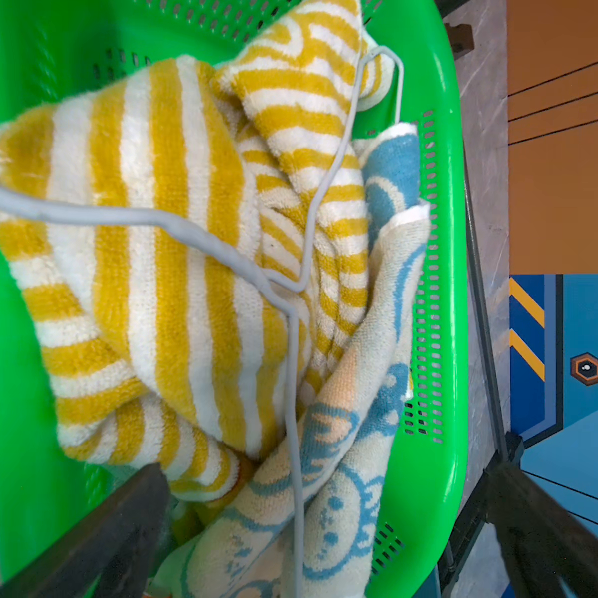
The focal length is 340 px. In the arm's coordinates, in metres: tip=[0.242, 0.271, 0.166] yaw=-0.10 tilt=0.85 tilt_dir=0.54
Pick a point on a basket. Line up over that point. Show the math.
Basket: at (15, 55)
Where the gripper would land: (240, 426)
Error right in the picture ≈ -0.067 m
Error up in the picture ≈ 0.111 m
Picture right, in the arm's axes = (cos(yaw), sin(yaw)) = (cos(-0.10), sin(-0.10)) = (0.995, -0.100)
Picture up, in the arm's axes = (-sin(yaw), cos(yaw)) = (0.100, 0.995)
Move = error right × picture right + error up × picture up = -0.067 × (0.995, -0.100) + 0.111 × (0.100, 0.995) = (-0.056, 0.117) m
Goal = tip + move = (0.242, 0.271) + (-0.056, 0.117) = (0.186, 0.388) m
Distance to move = √((-0.056)² + 0.117²) = 0.130 m
Lined up before moving (within 0.02 m)? 0.130 ≥ 0.02, so no
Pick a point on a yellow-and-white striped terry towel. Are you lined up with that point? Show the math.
Yellow-and-white striped terry towel: at (161, 337)
Where the gripper would land: (240, 426)
Error right in the picture ≈ -0.037 m
Error up in the picture ≈ 0.038 m
Picture right, in the arm's axes = (cos(yaw), sin(yaw)) = (cos(-0.10), sin(-0.10)) = (0.995, -0.100)
Picture up, in the arm's axes = (-sin(yaw), cos(yaw)) = (0.100, 0.995)
Move = error right × picture right + error up × picture up = -0.037 × (0.995, -0.100) + 0.038 × (0.100, 0.995) = (-0.033, 0.042) m
Goal = tip + move = (0.242, 0.271) + (-0.033, 0.042) = (0.209, 0.313) m
Distance to move = √((-0.033)² + 0.042²) = 0.053 m
Lined up (within 0.02 m)? 0.053 ≥ 0.02, so no
